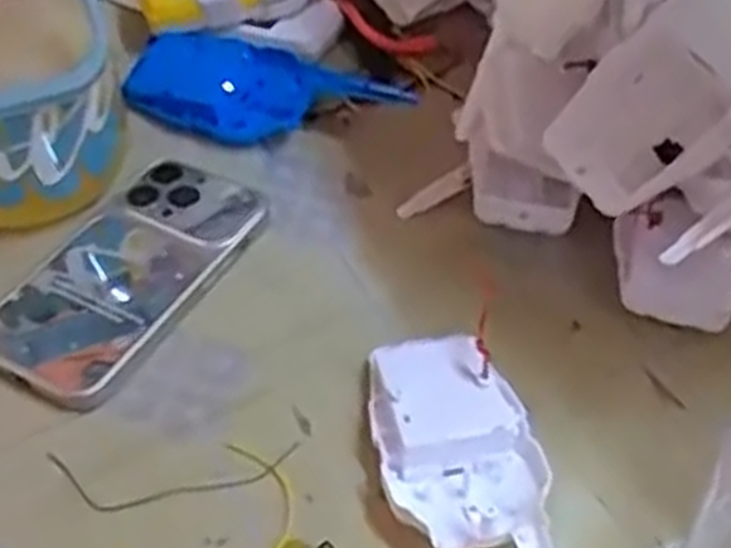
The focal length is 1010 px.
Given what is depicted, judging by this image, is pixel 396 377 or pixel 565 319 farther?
pixel 565 319

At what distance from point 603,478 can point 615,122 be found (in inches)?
5.79

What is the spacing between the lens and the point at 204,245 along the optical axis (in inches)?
19.08

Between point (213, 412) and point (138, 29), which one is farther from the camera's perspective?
point (138, 29)

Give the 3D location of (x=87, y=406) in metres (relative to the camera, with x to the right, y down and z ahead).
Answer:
(-0.121, 0.058, 0.433)

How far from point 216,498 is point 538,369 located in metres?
0.152

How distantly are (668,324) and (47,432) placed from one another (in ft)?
0.914

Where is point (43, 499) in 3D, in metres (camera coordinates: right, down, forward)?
(-0.129, 0.090, 0.396)

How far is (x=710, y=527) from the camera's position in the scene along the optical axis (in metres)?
0.356

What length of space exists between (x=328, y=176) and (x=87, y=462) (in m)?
0.204

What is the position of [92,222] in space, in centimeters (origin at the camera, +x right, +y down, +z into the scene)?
(-13.5, -2.5, 50.1)

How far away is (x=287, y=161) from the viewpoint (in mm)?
541

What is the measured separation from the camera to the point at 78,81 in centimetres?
44.4

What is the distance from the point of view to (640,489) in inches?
16.04

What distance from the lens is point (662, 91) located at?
42.6 cm

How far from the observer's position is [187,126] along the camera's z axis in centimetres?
55.1

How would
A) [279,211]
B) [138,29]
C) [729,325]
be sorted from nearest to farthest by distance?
[729,325]
[279,211]
[138,29]

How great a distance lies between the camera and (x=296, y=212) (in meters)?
0.517

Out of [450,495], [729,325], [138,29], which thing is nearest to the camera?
[450,495]

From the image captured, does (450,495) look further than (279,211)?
No

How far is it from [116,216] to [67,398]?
0.109 metres

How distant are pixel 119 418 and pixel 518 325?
184mm

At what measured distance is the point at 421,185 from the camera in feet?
1.707
